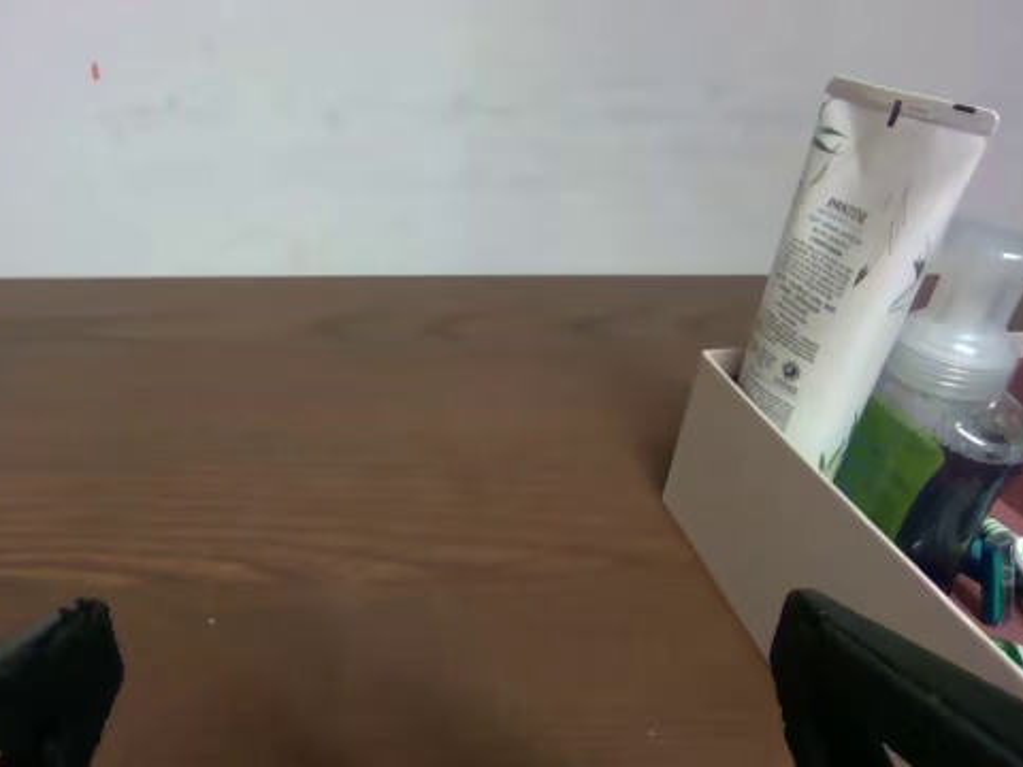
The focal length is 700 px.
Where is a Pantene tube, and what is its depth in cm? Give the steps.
Position in the image: (900, 141)
Endpoints: (767, 415), (916, 96)
Span in the image = sqrt((916 - 767)**2 + (415 - 96)**2) = 352 px
Actual span ~ 12.7 cm
Distance = focal length * actual span / span in the image = 700 * 12.7 / 352 = 25.3 cm
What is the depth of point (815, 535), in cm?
25.1
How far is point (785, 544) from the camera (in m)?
0.269
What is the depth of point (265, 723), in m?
0.259
